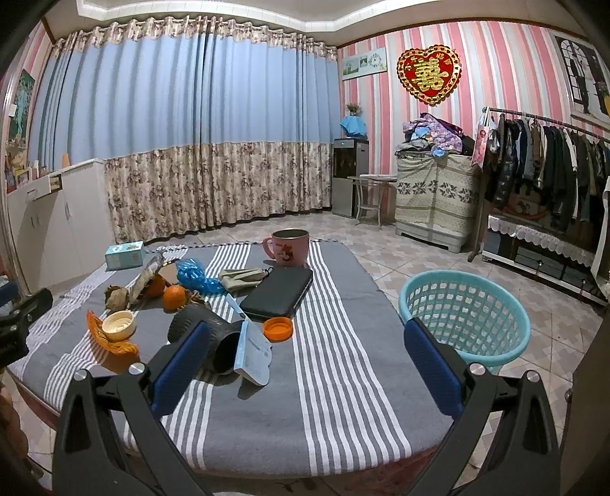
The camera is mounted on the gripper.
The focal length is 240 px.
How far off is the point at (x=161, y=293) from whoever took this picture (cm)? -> Roughly 37.2 cm
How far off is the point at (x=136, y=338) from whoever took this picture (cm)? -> Roughly 25.8 cm
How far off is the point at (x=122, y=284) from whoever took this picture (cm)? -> Roughly 39.9 cm
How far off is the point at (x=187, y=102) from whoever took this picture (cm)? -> Roughly 182.6 cm
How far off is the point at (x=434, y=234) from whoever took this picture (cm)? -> Roughly 192.4 cm
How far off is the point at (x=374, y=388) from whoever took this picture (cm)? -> Roughly 20.7 cm
